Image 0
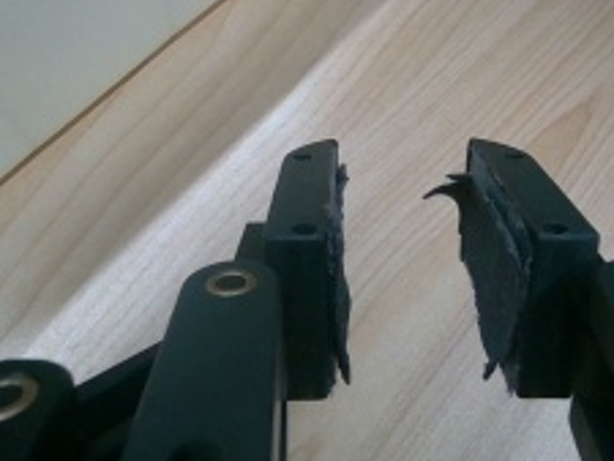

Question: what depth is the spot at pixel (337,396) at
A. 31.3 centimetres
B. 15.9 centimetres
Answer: B

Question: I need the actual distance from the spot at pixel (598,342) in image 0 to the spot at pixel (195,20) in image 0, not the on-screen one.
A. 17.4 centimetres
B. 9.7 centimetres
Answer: A

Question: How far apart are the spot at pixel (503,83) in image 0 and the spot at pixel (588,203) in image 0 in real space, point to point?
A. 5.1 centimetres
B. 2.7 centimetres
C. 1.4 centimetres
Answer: A

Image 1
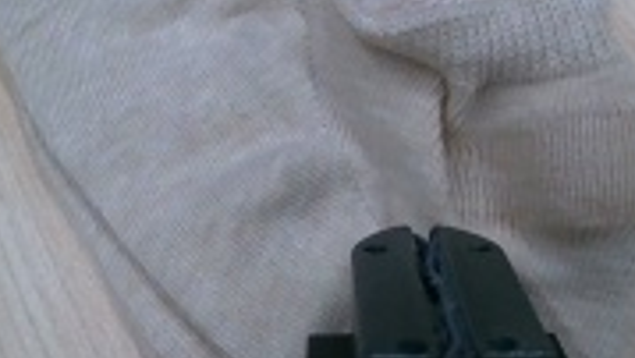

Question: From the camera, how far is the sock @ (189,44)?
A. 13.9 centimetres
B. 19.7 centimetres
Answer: A

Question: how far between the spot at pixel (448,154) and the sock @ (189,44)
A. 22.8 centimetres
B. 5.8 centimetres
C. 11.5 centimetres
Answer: B

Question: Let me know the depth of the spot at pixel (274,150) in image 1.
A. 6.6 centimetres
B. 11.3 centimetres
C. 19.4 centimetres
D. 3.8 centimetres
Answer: B

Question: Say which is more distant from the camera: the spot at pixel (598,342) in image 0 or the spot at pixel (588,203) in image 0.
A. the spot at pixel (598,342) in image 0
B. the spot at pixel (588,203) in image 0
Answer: B

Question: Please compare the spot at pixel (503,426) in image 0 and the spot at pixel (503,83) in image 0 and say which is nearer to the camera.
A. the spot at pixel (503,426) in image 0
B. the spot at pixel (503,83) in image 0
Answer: A

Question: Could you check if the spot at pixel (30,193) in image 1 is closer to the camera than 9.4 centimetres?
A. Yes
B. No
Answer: B

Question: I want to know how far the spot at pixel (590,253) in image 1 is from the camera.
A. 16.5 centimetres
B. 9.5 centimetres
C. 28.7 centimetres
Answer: B

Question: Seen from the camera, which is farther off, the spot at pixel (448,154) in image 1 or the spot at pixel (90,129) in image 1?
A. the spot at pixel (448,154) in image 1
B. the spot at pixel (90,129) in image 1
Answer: B

